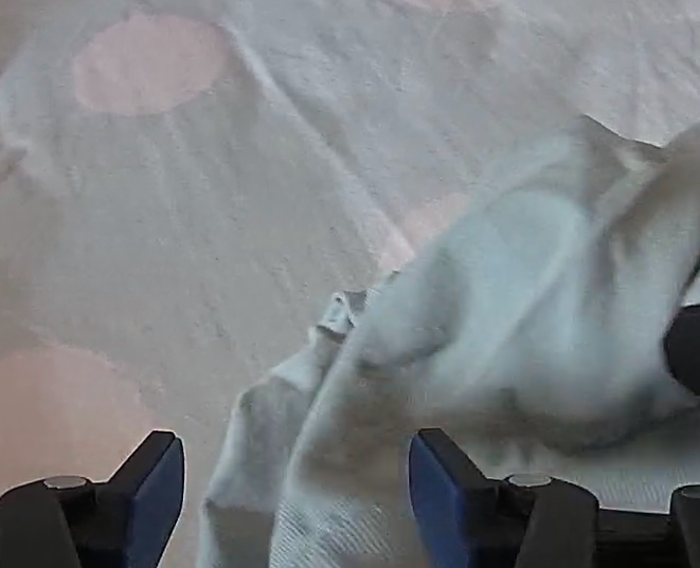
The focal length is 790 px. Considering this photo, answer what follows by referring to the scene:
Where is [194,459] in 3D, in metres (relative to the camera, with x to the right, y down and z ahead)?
(-0.046, 0.052, 0.228)

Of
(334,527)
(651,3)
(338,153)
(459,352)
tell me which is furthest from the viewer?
(651,3)

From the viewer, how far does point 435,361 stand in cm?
19.2

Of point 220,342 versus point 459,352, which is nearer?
point 459,352

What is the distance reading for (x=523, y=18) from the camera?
0.348 meters

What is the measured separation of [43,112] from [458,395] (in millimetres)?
234

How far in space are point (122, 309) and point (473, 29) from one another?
201 mm

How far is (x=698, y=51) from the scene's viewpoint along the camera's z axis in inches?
13.05

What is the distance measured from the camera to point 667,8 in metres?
0.351

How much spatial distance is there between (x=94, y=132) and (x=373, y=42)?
0.128 m

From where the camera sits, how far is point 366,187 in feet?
0.955

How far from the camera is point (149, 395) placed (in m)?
0.242

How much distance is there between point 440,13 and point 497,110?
7.0cm

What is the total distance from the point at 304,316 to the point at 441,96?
119 mm

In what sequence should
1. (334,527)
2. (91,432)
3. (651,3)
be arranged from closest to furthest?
(334,527) < (91,432) < (651,3)

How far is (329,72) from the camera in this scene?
0.330 metres

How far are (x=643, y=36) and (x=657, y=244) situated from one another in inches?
8.27

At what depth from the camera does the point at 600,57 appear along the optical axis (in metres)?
0.331

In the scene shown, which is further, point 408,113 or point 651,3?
point 651,3

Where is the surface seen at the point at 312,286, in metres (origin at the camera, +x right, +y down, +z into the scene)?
(-0.012, 0.001, 0.265)

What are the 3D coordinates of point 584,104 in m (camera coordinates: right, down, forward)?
(0.098, -0.074, 0.313)

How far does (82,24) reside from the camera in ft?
1.182
